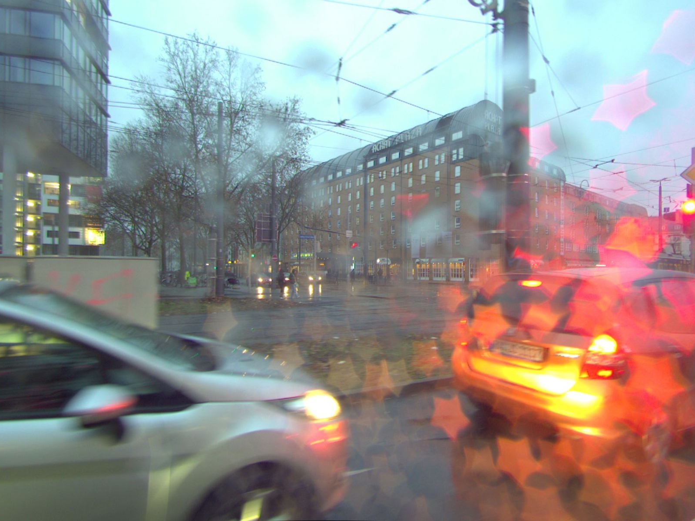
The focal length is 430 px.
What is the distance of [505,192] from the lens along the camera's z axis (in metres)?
7.38

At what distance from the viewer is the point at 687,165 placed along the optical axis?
37.9 feet

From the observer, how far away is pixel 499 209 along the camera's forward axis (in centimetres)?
722

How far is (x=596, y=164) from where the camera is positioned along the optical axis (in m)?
12.6

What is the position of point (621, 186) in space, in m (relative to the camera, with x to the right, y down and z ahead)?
(7.59, -1.96, 12.27)

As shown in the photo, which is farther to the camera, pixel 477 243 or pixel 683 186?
pixel 683 186

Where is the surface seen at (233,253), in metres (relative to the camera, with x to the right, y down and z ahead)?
(-10.86, -0.64, 40.14)

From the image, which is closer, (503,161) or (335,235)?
(503,161)

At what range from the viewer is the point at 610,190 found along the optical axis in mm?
12447

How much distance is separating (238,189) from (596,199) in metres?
31.8

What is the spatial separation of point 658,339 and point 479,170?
456cm

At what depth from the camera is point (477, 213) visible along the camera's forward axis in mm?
7490

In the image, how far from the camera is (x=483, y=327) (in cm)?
375

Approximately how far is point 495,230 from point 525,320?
384 cm

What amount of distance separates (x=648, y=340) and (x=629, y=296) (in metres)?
0.34

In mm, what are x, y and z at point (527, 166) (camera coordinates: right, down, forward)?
(3002, -1511, 7316)

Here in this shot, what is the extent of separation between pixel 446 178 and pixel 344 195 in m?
55.6

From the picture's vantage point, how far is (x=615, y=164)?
486 inches

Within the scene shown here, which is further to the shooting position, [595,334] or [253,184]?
[253,184]

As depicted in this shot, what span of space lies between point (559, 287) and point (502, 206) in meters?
3.66

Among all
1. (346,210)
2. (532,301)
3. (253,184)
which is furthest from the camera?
(253,184)

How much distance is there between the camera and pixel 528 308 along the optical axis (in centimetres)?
406

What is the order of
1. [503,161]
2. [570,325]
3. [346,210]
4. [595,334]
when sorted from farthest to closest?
[346,210], [503,161], [570,325], [595,334]
